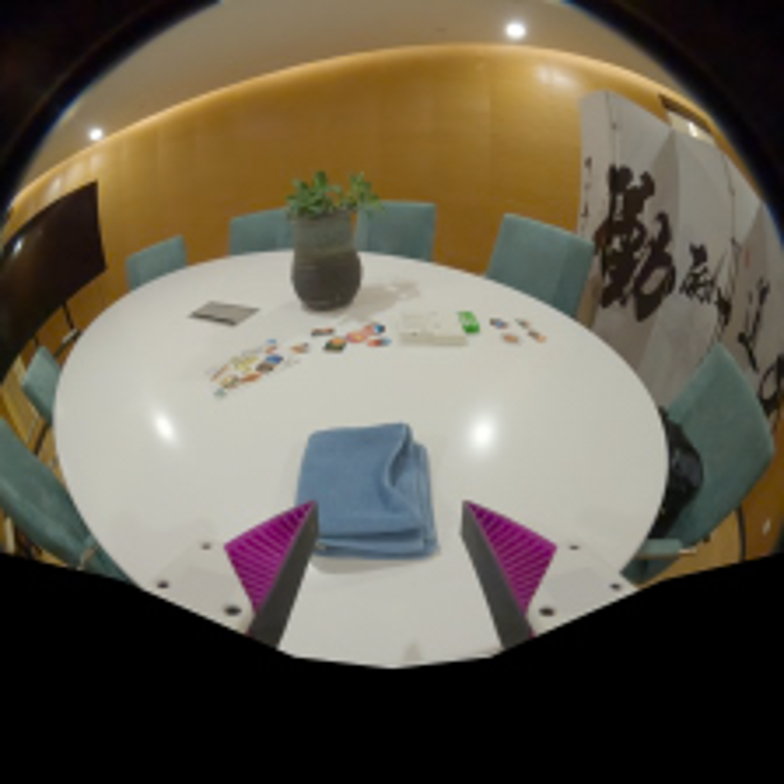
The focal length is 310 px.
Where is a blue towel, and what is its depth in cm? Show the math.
Pixel: (369, 484)
Endpoints: (298, 498), (428, 488)
Size in pixels = √((428 − 298)² + (498 − 488)²) = 130 px
True size ≈ 17.0 cm
Distance = focal length × true size ÷ size in pixels = 310 × 17.0 ÷ 130 = 40.5 cm
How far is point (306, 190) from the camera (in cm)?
60.3
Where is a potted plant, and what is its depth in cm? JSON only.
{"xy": [327, 271], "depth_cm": 74.6}
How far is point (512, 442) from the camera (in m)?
0.473
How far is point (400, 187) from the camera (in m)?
2.407
